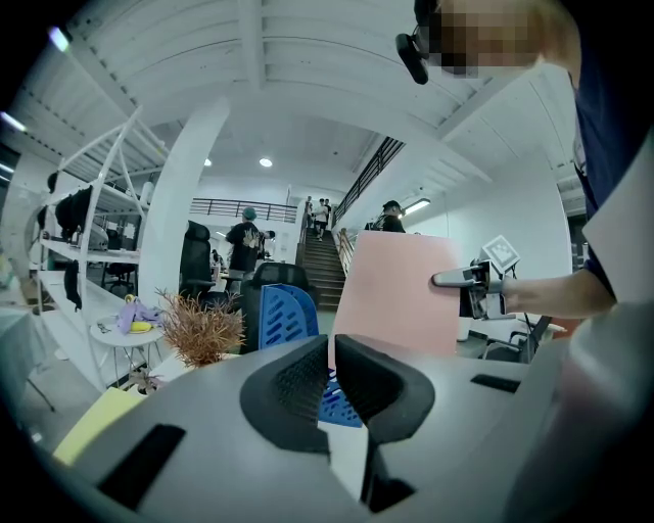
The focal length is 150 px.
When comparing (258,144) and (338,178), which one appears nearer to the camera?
(258,144)

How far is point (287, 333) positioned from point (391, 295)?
0.690ft

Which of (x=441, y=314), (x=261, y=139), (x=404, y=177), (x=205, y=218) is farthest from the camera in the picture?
(x=205, y=218)

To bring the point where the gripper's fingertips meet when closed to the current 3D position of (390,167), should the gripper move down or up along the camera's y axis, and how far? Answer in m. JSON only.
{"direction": "up", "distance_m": 1.620}

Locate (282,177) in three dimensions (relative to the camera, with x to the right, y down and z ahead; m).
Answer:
(-1.955, -3.673, 6.168)

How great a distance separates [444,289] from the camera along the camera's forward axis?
9.70 inches

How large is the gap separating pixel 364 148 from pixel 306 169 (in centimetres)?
247.2

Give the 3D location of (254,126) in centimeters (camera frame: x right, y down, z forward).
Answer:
(-225.9, -422.5, 365.0)

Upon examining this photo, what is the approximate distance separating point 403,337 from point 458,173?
2901 millimetres

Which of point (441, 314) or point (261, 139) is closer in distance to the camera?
point (441, 314)

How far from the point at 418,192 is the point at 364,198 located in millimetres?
1236

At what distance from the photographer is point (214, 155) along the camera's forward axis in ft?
15.51

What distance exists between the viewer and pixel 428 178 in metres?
2.12

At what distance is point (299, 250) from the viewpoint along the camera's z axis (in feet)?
8.96

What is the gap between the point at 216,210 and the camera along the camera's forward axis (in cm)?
561.3

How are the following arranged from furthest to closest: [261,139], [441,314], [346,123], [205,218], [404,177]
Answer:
[205,218], [261,139], [404,177], [346,123], [441,314]

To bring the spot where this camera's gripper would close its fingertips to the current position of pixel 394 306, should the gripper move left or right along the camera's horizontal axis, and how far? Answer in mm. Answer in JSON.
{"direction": "right", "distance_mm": 115}

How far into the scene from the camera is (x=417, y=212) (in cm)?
313.7

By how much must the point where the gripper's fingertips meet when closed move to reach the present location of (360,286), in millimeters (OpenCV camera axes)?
(57, -2, 183)

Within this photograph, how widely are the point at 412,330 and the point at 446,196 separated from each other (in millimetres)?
3276

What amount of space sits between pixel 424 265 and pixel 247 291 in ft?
3.14

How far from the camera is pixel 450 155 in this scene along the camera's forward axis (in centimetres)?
132.6

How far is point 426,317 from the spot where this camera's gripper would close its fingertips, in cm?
21.6

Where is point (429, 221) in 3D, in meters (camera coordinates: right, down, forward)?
(2.123, -0.807, 2.778)

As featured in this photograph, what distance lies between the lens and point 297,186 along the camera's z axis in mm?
6467

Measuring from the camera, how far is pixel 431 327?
22.6cm

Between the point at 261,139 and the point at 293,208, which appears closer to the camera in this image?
the point at 261,139
